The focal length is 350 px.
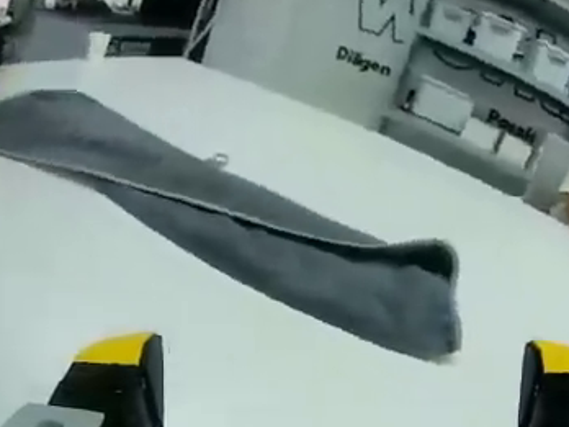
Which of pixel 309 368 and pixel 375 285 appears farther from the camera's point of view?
pixel 375 285

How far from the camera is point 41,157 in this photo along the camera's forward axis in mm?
349

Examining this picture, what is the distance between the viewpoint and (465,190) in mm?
782

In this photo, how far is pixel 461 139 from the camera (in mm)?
1932

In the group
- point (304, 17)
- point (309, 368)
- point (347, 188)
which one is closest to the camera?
point (309, 368)

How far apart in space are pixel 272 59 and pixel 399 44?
106.7 centimetres

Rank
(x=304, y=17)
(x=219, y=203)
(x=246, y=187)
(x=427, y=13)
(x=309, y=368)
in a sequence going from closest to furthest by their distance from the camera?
(x=309, y=368) → (x=219, y=203) → (x=246, y=187) → (x=427, y=13) → (x=304, y=17)

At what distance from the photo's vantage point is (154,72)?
2.973 feet

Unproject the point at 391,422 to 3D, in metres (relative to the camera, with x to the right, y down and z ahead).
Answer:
(0.071, 0.154, 0.209)

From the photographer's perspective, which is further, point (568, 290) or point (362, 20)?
point (362, 20)

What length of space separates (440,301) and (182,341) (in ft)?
0.854

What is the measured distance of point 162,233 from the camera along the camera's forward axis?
32.7 centimetres

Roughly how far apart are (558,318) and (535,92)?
7.989ft

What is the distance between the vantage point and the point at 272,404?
0.679ft

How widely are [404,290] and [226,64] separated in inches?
114.72

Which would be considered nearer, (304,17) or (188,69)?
(188,69)

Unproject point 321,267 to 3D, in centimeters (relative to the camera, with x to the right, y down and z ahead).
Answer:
(3.6, 5.4, 34.3)

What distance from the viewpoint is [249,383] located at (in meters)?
0.217

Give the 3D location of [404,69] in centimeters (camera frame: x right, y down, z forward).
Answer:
(89.4, -108.8, 234.1)

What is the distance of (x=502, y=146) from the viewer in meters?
1.931

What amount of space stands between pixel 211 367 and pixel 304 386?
6.7cm

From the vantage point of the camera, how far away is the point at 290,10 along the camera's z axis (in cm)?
249.5

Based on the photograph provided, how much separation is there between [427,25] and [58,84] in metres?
2.473
